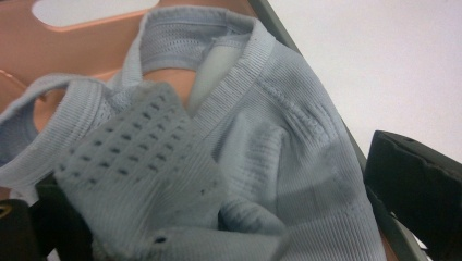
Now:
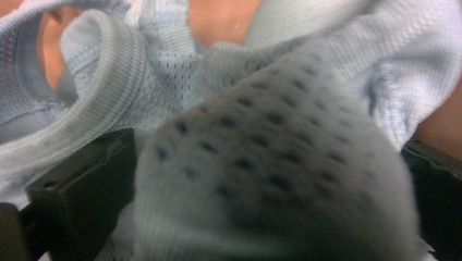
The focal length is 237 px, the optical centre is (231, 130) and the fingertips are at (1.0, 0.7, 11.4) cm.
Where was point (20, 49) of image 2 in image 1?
[24, 120]
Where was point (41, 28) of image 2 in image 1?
[34, 107]
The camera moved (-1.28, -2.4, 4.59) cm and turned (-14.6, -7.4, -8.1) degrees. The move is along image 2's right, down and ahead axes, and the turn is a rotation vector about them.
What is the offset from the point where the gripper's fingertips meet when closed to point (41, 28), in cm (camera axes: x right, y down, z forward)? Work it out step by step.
Same point in image 1: (34, 107)
Lens distortion: small
Without the rotation = (34, 107) rotated by (14.6, 7.4, 8.1) degrees = (79, 23)
Disparity in x = 79 − 41 = 38 px
Pixels from centre = 79 − 231 = -152 px
Depth = (focal length × move right − pixels from centre × move ahead) / disparity = (237 × (-1.28) − (-152) × 4.59) / 38 = (-303.36 − (-697.68)) / 38 = 394.32 / 38 = 10.4 cm
Right of the camera = (x − centre x) × depth / focal length = (41 − 231) × 10.4 / 237 = -8.3 cm
Down from the camera = (y − centre y) × depth / focal length = (28 − 130) × 10.4 / 237 = -4.5 cm
Offset = (right, down, depth) − fingertips = (-8.3, -4.5, 10.4) − (1.0, 0.7, 11.4) = (-9.3, -5.2, -1.0) cm
Is that point where the fingertips would close? no
